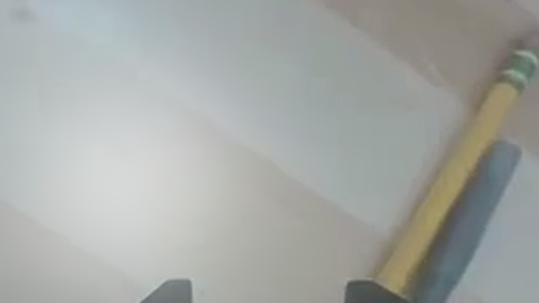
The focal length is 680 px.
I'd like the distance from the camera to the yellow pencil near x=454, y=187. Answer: About 19.0 centimeters
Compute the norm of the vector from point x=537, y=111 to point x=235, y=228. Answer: About 9.6 centimeters
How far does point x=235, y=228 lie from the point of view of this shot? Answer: About 17.0 centimeters
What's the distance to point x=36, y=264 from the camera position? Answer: About 15.4 centimeters
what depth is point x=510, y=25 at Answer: About 20.3 centimeters
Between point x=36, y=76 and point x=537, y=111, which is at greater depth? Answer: Point x=537, y=111
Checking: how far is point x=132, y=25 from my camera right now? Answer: About 16.7 centimeters
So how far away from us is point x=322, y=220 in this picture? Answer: About 17.8 centimeters
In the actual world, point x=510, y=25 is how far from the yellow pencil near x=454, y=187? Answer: About 5.1 centimeters
